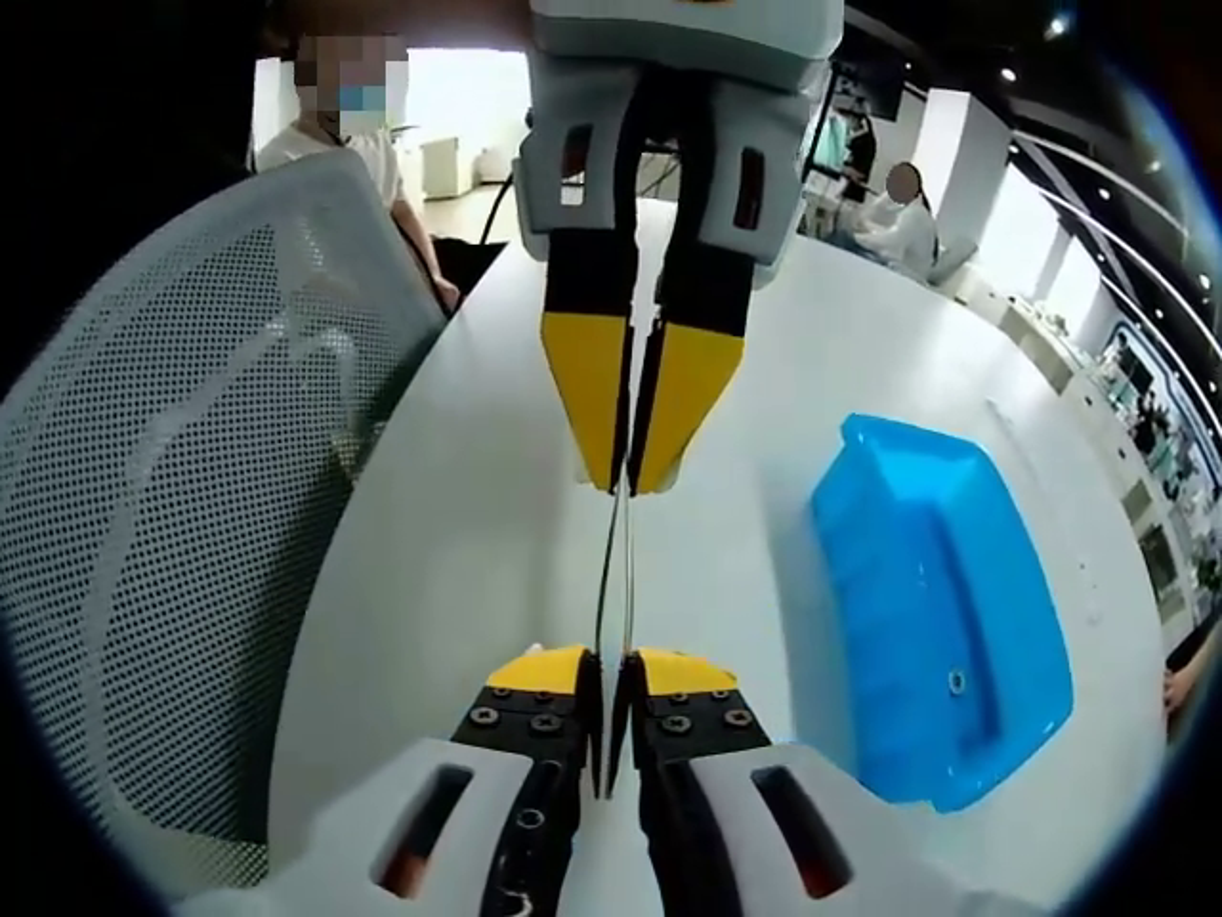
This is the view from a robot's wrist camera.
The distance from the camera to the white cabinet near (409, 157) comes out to 2190 mm.
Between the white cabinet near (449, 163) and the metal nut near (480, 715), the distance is 4342 mm.
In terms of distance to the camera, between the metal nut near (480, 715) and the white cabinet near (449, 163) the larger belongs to the white cabinet.
